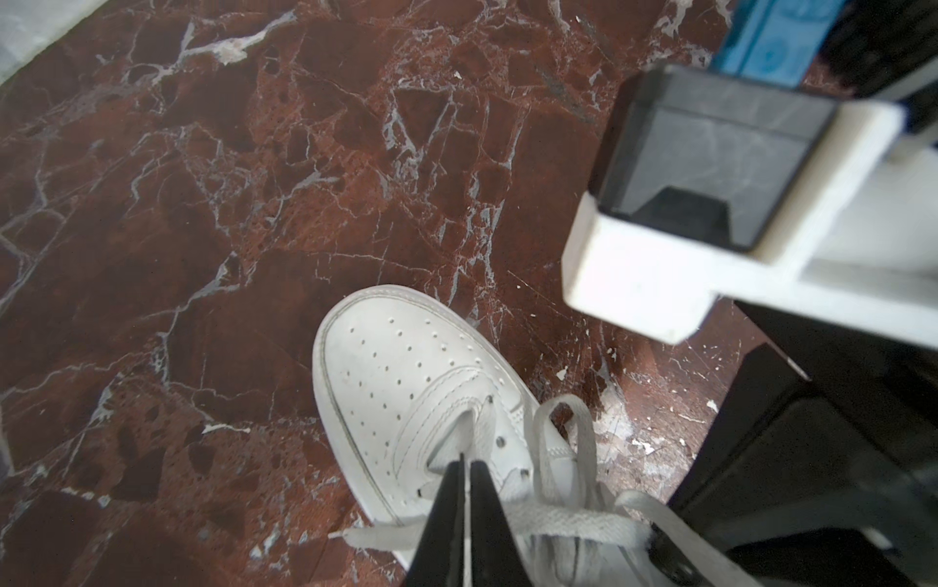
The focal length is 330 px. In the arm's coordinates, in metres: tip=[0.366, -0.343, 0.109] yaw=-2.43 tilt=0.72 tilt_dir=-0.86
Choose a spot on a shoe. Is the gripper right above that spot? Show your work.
Shoe: at (421, 396)
Going straight down, the gripper lands at: (464, 434)
Offset right in the image ≈ -0.017 m
Offset up in the image ≈ 0.021 m
Image right, in the arm's axes = (cos(yaw), sin(yaw)) = (cos(-2.43), sin(-2.43)) = (-0.757, -0.653)
Image up, in the arm's axes = (-sin(yaw), cos(yaw)) = (0.653, -0.757)
Move = offset right · image right + offset up · image up = -0.017 · (-0.757, -0.653) + 0.021 · (0.653, -0.757) = (0.027, -0.005) m
Target = tip + move = (0.366, -0.343) + (0.027, -0.005) = (0.393, -0.348) m
Distance to move = √(0.027² + (-0.005)²) = 0.027 m
Lined up (within 0.02 m)? 0.027 ≥ 0.02, so no
